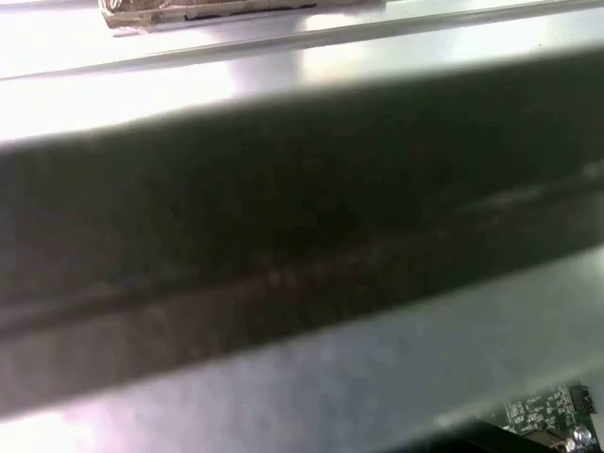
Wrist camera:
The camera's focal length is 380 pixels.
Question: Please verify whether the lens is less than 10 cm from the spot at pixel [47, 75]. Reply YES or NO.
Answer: NO

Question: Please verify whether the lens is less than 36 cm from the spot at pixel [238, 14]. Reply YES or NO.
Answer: YES

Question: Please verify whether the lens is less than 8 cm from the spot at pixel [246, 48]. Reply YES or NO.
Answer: NO

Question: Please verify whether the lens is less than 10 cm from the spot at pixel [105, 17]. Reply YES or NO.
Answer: NO

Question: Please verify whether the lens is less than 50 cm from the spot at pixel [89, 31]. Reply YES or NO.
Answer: YES

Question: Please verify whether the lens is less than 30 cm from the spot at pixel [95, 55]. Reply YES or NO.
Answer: YES

